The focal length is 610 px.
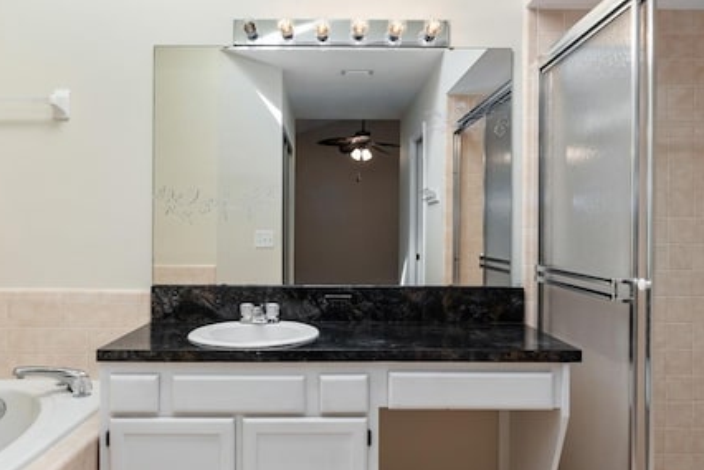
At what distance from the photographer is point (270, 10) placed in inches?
97.8

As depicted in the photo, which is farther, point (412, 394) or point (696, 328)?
point (696, 328)

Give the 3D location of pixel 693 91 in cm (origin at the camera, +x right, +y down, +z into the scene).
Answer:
(141, -59, 254)

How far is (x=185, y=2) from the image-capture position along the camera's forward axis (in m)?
2.47

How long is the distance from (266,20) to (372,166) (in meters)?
0.74

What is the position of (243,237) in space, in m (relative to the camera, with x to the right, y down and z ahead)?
(-0.44, 0.01, 2.46)

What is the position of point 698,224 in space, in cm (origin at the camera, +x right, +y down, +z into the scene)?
(143, -4, 255)

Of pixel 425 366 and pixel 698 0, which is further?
pixel 698 0

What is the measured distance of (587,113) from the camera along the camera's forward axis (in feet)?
6.66

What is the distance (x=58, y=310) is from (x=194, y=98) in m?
1.03

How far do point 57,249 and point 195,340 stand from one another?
85cm

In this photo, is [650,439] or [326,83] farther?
[326,83]

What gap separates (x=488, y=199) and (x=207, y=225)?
1.16 metres

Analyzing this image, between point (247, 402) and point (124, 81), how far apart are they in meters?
1.41

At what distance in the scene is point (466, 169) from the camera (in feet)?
8.28

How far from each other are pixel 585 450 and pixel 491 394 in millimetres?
480

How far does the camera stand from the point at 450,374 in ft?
6.35

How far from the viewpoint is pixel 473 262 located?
99.6 inches

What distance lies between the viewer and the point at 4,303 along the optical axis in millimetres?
2437

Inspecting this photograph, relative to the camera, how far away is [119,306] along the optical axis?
8.04ft

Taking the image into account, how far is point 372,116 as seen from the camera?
2502 mm
